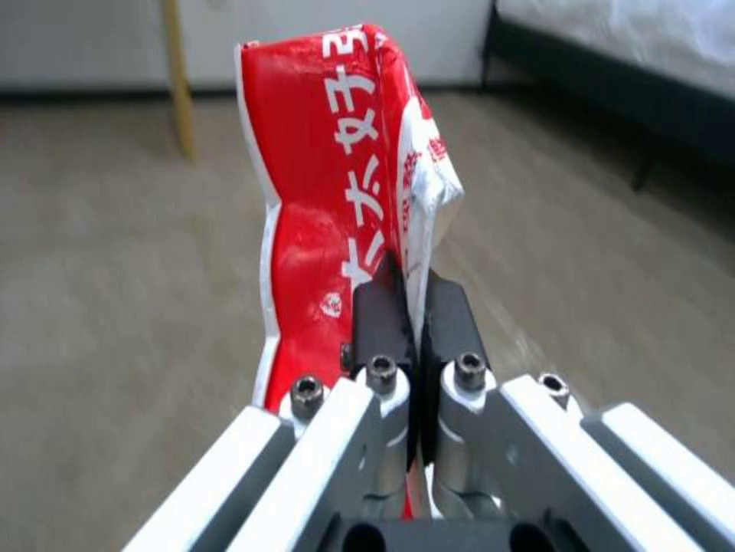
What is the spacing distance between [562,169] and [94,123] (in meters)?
1.744

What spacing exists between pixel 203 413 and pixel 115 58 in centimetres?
126.7

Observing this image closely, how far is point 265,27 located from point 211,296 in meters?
1.105

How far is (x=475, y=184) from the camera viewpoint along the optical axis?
52.43 inches

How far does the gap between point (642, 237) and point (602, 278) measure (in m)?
0.336

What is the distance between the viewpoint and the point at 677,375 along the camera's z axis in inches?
32.18

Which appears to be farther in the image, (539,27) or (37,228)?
(539,27)

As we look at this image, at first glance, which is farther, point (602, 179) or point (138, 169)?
point (602, 179)

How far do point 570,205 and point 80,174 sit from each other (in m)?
1.544

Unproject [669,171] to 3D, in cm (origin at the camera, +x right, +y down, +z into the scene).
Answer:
(132.8, -32.4, 165.3)

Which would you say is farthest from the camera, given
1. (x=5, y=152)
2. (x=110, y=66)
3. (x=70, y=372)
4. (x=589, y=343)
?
(x=110, y=66)

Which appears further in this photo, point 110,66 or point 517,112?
point 517,112

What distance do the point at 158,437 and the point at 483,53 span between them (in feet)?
7.025

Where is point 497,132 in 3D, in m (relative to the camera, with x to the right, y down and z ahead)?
(0.594, -0.480, 1.744)

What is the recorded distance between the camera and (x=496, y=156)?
1.539 m

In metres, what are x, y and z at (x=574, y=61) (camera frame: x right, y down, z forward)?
(0.910, -0.691, 1.661)

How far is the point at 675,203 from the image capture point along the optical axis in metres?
1.439

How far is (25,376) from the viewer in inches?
23.86

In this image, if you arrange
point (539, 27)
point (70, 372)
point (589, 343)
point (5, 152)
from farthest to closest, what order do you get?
1. point (539, 27)
2. point (5, 152)
3. point (589, 343)
4. point (70, 372)

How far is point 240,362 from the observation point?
0.683 metres

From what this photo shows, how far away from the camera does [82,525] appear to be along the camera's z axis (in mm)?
475

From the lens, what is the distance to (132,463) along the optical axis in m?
0.535

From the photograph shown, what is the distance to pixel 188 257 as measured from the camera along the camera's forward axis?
868 mm
